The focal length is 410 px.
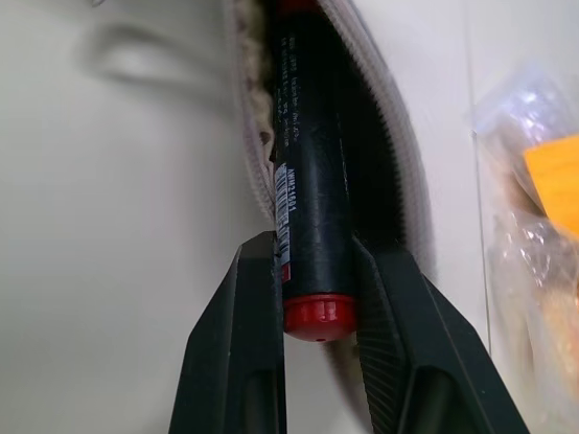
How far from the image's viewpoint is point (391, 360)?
0.213 ft

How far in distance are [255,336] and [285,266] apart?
0.026 m

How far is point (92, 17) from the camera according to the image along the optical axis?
0.432 feet

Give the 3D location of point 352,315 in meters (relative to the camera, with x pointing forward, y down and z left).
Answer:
(0.082, 0.019, -0.012)

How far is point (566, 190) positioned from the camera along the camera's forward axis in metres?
0.305

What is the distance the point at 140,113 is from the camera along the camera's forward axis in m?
0.137

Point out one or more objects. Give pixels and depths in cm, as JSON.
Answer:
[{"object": "red marker", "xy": [306, 190], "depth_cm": 9.4}]

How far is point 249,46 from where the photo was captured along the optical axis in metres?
0.115

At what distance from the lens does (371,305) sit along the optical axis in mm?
75

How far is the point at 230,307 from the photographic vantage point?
0.223 ft

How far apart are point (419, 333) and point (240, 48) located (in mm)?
88

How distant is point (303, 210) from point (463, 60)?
0.964 feet

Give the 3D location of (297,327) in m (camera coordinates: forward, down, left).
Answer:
(0.082, 0.022, -0.002)

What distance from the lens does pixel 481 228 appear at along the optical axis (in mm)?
294

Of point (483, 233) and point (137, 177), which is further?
point (483, 233)

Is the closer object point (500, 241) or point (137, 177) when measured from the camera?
point (137, 177)
